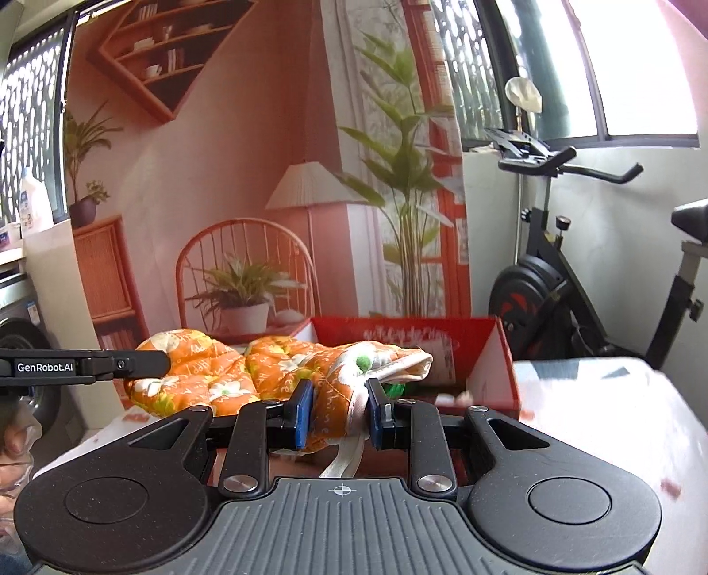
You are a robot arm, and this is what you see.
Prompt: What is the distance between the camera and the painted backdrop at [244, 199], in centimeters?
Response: 89.7 centimeters.

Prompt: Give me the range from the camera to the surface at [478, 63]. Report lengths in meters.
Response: 1.355 meters.

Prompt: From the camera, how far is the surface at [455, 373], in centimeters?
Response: 52.4 centimeters.

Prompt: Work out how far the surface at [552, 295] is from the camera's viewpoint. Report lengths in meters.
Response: 0.972 meters.

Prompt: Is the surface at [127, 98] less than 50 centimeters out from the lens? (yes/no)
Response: No.

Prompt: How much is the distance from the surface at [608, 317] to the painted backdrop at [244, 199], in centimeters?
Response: 137.9 centimeters.

